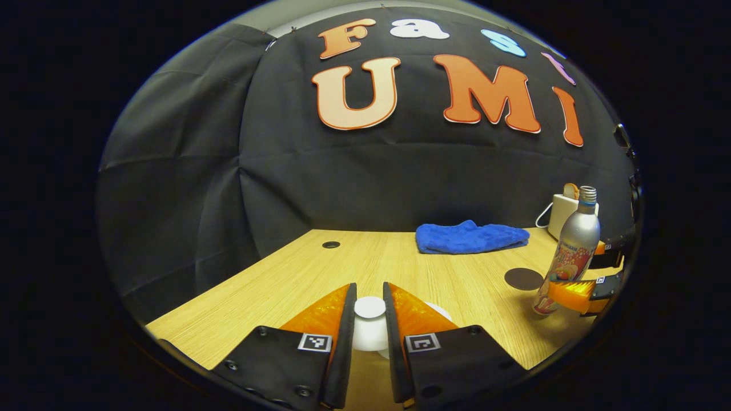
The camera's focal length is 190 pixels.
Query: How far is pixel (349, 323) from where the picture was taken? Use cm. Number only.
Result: 8.5
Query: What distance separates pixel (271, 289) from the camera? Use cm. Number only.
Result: 29.1
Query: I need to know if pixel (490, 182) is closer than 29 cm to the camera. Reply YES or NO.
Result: NO.
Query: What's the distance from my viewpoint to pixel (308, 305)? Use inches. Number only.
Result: 10.1
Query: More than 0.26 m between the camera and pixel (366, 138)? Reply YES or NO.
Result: YES.
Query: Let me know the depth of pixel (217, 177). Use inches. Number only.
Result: 18.3
